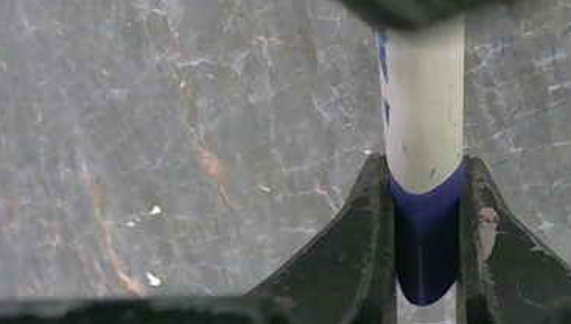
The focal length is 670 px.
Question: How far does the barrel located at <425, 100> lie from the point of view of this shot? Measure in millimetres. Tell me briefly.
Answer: Its depth is about 94 millimetres.

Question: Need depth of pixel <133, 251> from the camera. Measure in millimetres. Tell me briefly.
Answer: Somewhere near 472 millimetres.

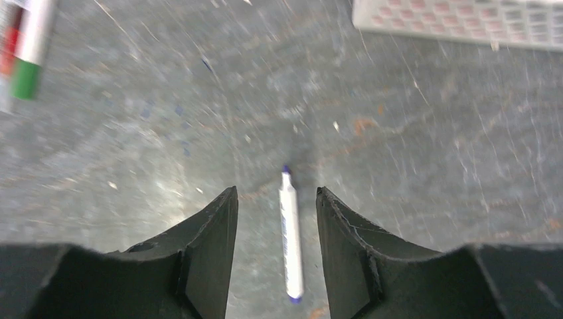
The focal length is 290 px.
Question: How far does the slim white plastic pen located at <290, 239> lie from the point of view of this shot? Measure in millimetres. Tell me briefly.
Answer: Its depth is about 229 millimetres.

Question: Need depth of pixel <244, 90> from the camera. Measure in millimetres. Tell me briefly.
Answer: Somewhere near 232 millimetres.

